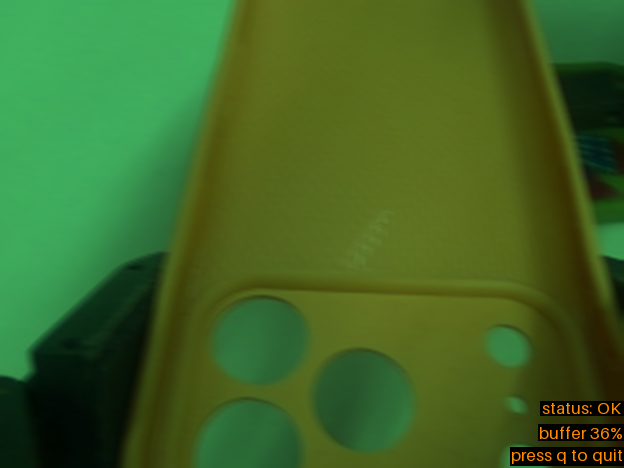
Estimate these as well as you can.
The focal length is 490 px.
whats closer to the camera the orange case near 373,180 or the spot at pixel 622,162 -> orange case near 373,180
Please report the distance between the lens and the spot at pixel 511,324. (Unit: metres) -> 0.082
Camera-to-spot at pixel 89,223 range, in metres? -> 0.187
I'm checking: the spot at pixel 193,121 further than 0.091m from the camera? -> Yes
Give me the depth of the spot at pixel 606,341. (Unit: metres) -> 0.074
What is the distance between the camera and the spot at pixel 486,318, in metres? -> 0.082
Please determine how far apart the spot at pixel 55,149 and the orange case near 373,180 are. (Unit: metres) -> 0.156
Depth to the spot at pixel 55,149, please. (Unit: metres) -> 0.201
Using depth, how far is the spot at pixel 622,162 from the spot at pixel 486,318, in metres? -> 0.158
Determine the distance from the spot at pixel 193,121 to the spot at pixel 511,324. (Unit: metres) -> 0.164
